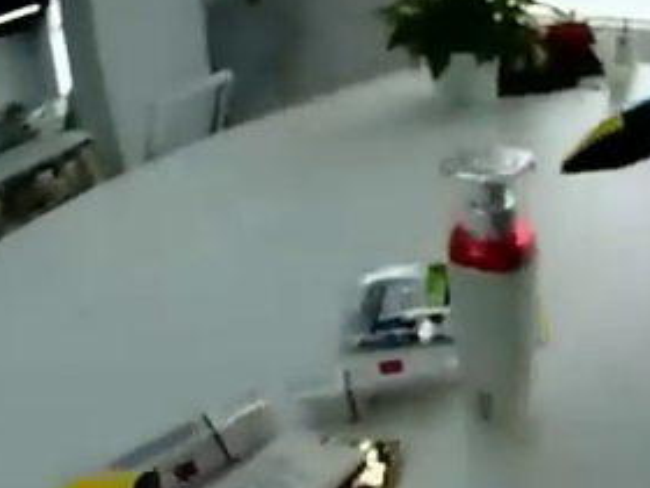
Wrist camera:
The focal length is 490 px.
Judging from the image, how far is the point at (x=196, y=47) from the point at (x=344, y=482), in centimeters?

283.1

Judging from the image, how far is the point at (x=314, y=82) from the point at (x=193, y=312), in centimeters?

265.1

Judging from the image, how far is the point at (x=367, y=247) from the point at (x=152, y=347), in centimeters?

23.8

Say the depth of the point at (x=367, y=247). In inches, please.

20.0

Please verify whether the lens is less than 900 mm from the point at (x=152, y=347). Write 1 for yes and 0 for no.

1

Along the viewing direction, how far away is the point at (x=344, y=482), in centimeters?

25.1

